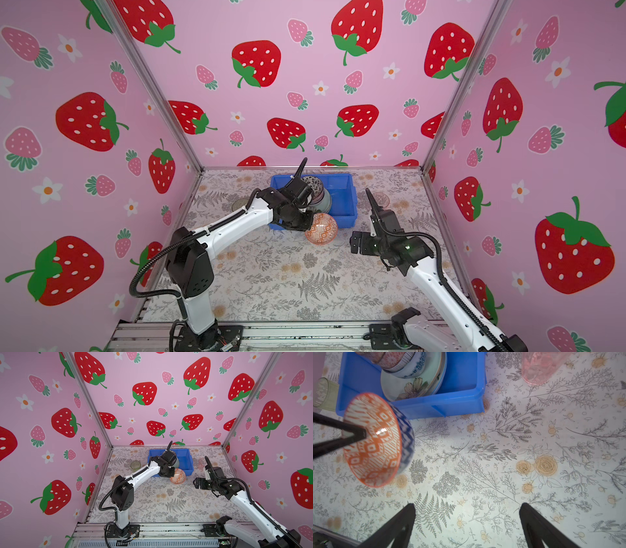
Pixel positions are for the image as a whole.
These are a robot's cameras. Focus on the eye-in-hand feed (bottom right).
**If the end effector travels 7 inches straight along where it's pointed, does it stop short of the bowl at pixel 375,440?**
No

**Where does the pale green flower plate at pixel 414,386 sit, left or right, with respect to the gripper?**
I'd say left.

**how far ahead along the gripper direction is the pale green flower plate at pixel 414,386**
Approx. 26.1 centimetres.

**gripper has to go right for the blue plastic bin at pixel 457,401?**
No

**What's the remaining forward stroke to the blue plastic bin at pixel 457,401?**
Something like 13.8 centimetres.

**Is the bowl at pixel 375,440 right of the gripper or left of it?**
Left, as far as I can tell.

